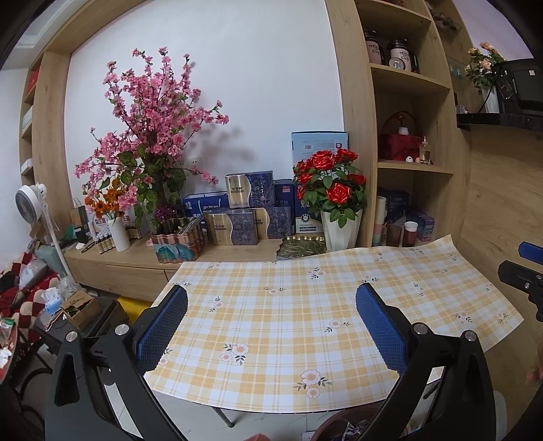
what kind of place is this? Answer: it looks like a room in a home, with a cloth-covered table and wooden shelves along the wall.
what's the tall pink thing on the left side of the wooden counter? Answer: a bunch of pink blossom branches
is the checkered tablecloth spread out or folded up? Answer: spread out over the table
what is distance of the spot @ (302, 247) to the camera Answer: 917 mm
